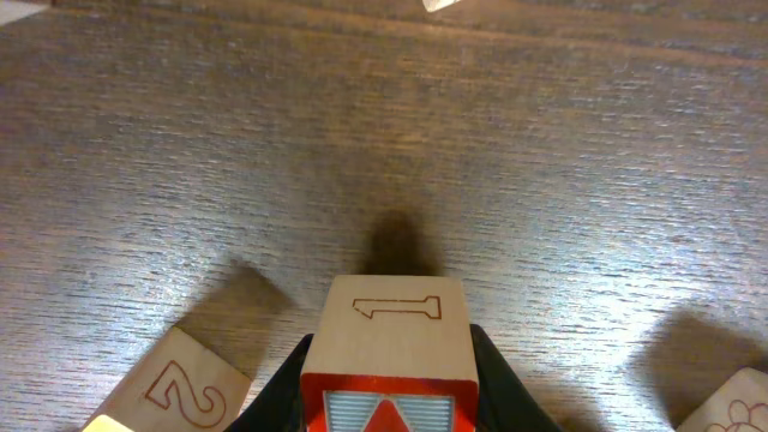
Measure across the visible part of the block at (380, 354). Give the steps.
True span ≈ 3.3 cm
Opposite edges: (307, 354), (473, 354)
Span in the image = 473 − 307 = 166 px
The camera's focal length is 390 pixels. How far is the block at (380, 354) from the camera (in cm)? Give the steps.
Depth = focal length × true span ÷ span in the image = 390 × 3.3 ÷ 166 = 7.8 cm
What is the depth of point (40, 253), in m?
0.106
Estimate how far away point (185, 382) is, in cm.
10.6
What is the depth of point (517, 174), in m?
0.092
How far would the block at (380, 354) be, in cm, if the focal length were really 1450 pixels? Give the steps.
Depth = focal length × true span ÷ span in the image = 1450 × 3.3 ÷ 166 = 28.8 cm
